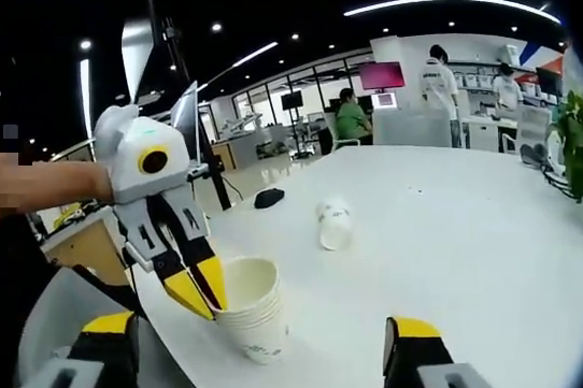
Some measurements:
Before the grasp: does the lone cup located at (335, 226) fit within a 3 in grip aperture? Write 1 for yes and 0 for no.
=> 1
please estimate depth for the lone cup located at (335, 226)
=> 14.3 in
